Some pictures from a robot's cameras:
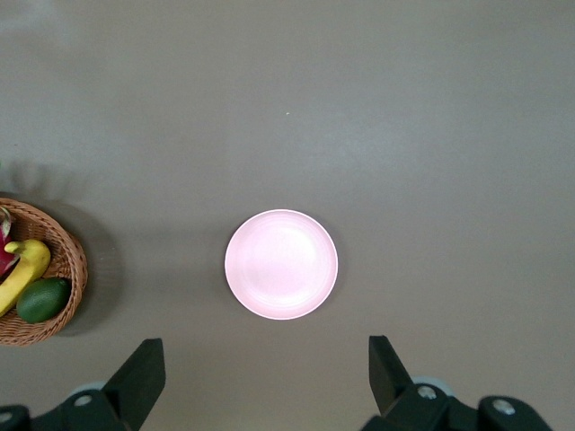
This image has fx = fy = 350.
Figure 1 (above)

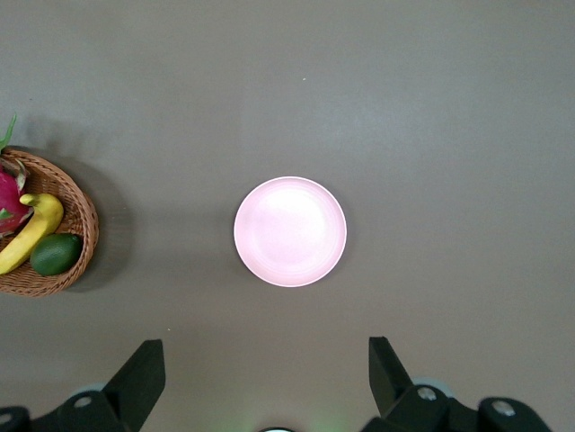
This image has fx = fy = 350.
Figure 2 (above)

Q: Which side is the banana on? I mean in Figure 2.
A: Left
